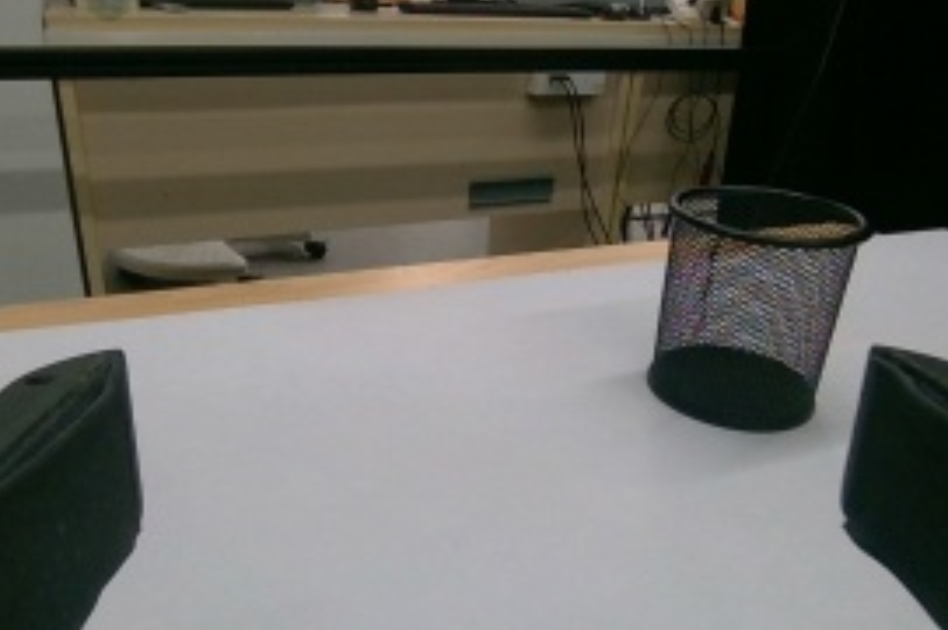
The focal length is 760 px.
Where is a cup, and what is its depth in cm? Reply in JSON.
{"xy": [757, 306], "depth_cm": 34.0}
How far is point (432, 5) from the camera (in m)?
1.738
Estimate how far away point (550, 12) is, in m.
1.728
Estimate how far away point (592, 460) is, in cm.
33.9
